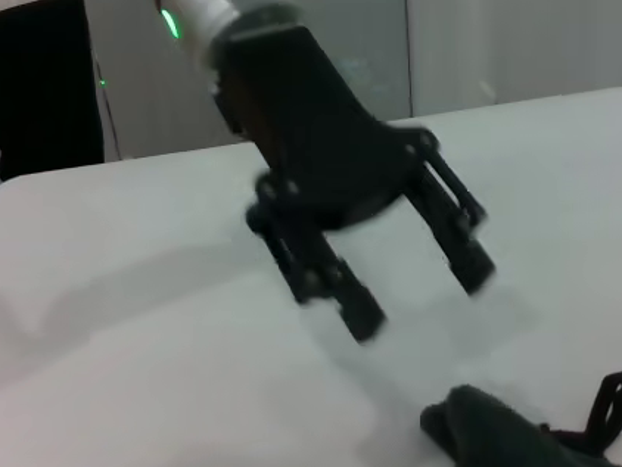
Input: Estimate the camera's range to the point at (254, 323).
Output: Roughly 21.7 inches.
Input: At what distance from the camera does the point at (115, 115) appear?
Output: Roughly 84.5 inches.
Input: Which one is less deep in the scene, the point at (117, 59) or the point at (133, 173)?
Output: The point at (133, 173).
